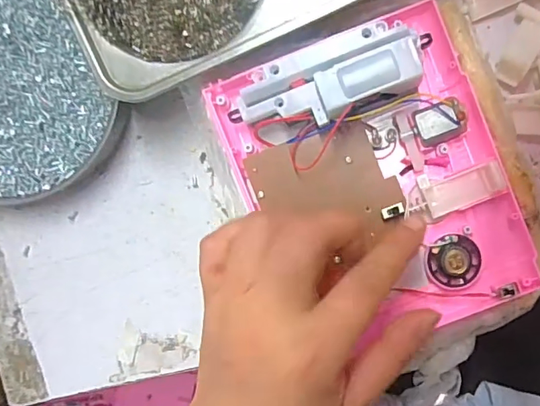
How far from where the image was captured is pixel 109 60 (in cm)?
28.3

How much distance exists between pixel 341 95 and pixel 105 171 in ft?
0.541

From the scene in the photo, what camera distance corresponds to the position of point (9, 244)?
0.346m

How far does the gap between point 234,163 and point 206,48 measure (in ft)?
0.202

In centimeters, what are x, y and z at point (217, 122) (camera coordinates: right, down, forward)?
(-2.6, -4.2, 27.7)

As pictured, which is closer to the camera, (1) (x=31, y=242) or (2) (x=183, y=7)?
(2) (x=183, y=7)

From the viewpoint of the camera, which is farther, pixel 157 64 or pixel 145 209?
pixel 145 209

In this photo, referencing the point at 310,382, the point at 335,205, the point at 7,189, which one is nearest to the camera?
the point at 310,382

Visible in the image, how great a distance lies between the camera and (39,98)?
12.54 inches

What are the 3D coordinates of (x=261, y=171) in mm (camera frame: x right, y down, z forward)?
(-3, -17, 274)

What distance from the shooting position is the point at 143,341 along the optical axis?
0.328 meters

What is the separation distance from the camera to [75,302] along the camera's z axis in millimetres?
335

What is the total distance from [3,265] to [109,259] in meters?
0.068

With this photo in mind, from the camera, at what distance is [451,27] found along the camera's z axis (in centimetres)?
25.7

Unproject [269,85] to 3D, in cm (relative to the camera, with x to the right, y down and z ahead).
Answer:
(0.2, -5.9, 26.1)

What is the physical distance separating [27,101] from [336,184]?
0.186m

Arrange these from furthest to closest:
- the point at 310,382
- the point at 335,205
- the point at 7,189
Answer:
the point at 7,189 → the point at 335,205 → the point at 310,382

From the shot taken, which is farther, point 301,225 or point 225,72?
point 225,72

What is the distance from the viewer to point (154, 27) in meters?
0.278

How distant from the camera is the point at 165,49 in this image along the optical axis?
0.280 m

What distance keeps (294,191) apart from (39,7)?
0.179m

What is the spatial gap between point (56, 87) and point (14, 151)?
45mm

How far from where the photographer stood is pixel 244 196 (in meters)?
0.275
